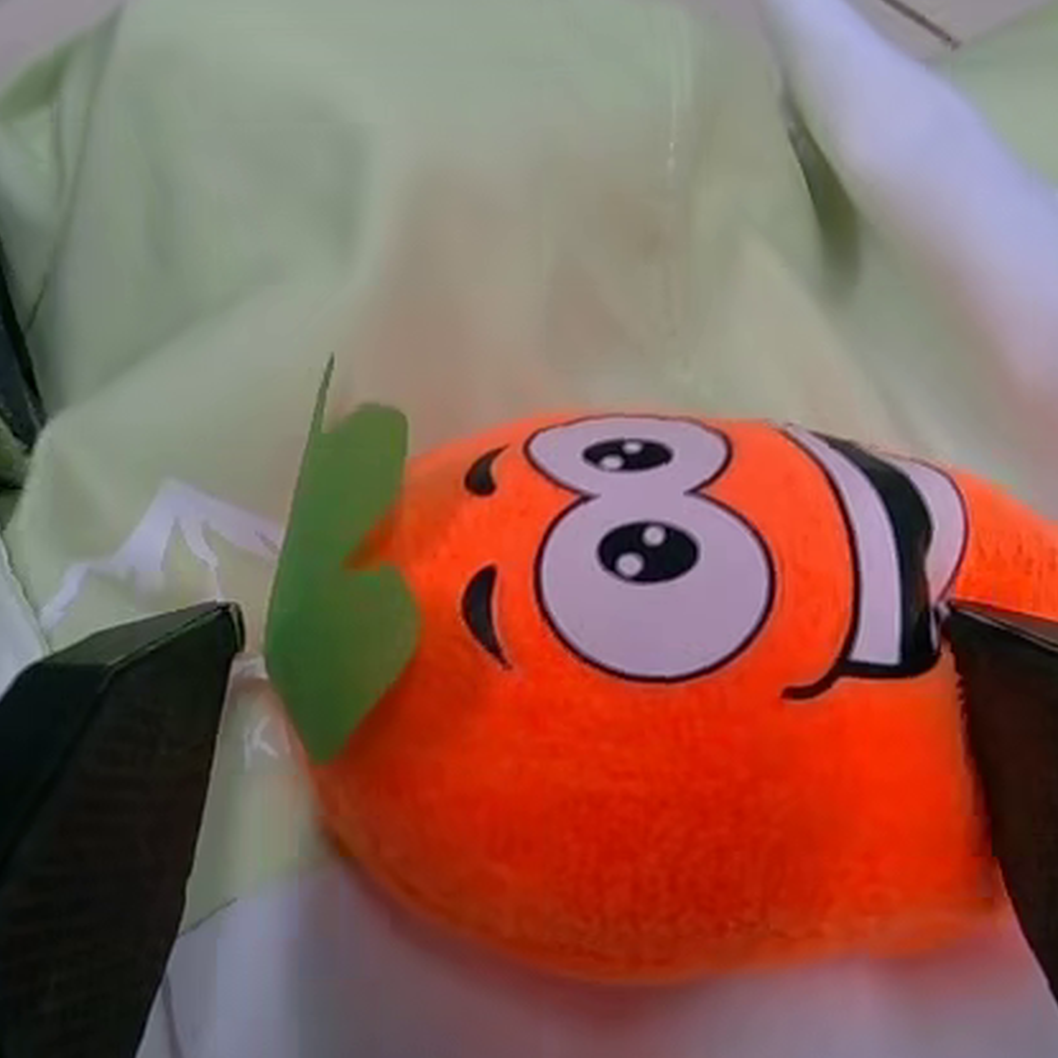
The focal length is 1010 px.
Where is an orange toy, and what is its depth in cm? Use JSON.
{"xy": [664, 750], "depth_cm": 8.7}
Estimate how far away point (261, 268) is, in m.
0.131
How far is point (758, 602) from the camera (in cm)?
9.3
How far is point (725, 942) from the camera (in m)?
0.086
